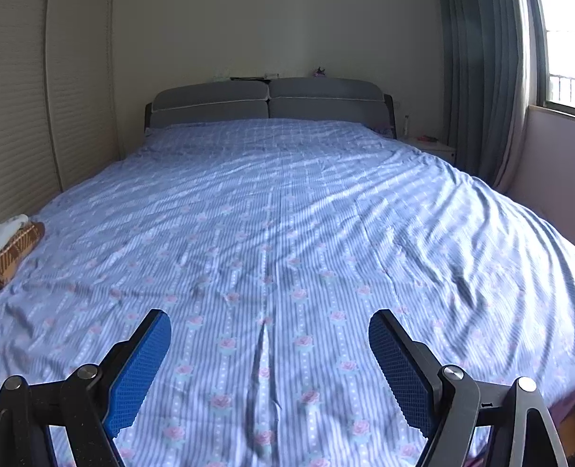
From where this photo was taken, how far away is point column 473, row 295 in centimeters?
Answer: 41.6
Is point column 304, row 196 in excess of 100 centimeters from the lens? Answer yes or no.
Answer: no
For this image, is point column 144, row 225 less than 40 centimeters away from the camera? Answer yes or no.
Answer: no
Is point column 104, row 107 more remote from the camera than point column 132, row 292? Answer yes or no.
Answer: yes
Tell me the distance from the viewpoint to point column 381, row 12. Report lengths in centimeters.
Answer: 187.1
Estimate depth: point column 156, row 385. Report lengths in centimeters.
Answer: 29.6
